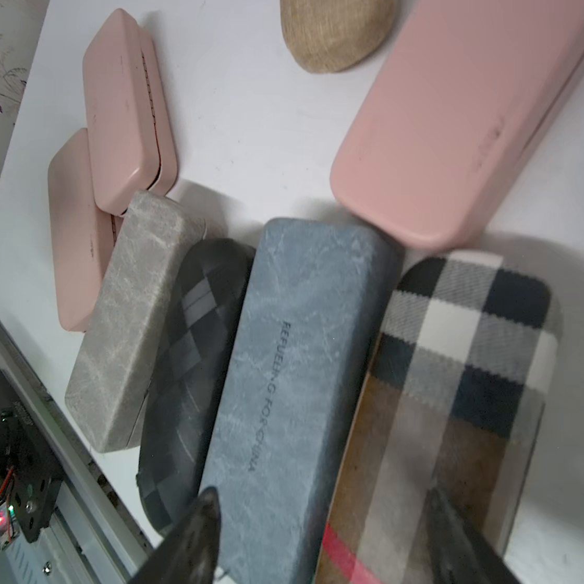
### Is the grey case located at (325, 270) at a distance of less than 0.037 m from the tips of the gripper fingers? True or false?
False.

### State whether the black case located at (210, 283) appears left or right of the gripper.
Left, no doubt.

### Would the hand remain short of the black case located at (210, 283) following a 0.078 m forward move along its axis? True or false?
True.

